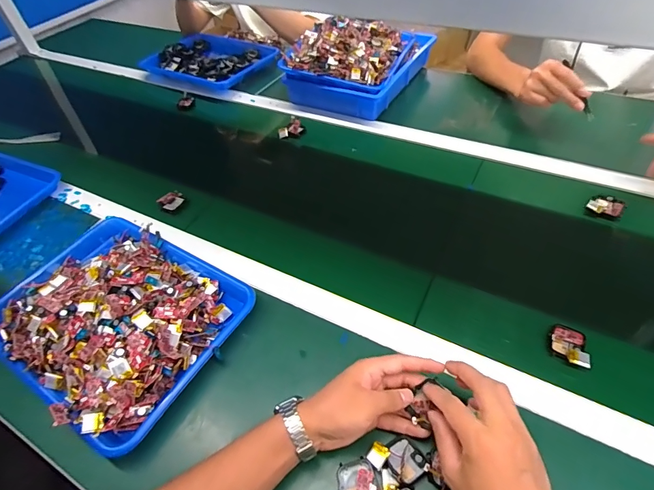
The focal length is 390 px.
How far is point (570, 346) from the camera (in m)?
0.469
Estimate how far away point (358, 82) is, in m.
0.875
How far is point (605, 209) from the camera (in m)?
0.617
